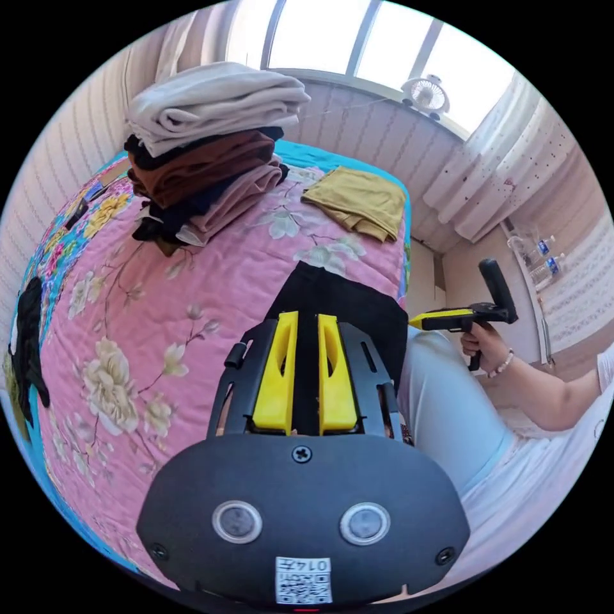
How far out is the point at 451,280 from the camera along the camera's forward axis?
46.88 inches

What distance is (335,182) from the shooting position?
44.2cm

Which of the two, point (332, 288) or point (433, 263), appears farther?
point (433, 263)

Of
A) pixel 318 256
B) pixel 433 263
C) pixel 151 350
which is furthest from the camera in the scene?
pixel 433 263

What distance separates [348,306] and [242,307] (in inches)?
6.89

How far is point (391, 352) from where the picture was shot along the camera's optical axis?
0.285 m

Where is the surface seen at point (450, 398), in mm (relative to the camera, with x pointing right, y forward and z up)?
(243, 235, -146)

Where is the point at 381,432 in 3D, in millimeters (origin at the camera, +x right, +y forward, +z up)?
(26, 56, -44)

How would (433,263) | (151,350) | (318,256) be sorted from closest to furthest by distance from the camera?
(151,350) < (318,256) < (433,263)

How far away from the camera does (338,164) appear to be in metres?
0.557

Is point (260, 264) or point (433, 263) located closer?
point (260, 264)

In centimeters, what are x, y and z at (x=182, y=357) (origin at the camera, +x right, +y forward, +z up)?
(-19.9, 23.4, -6.9)

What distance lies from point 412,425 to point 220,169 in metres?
0.581

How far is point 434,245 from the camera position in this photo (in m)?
1.337

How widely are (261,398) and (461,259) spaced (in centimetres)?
168.2

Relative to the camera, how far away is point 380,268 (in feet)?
1.166

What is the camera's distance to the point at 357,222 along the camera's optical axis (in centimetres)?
37.4

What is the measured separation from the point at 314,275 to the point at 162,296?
28.4cm

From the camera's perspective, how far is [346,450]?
46mm

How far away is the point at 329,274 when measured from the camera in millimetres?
318

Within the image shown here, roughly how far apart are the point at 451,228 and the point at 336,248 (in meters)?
1.442

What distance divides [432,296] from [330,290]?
125.8 centimetres
